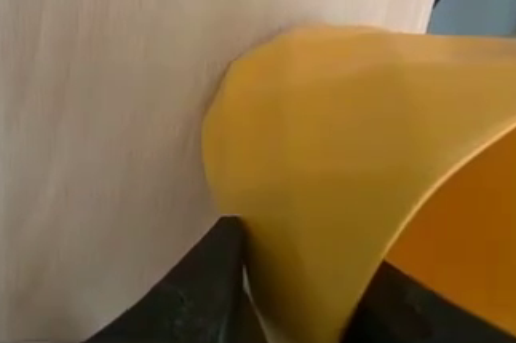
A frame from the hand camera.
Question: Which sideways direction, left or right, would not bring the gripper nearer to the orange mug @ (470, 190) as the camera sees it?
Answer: left

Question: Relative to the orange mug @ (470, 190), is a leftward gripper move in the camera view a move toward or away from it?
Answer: away from

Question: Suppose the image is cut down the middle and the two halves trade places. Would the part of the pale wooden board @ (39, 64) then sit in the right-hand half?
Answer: yes

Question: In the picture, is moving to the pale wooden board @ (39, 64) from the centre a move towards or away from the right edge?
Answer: away from

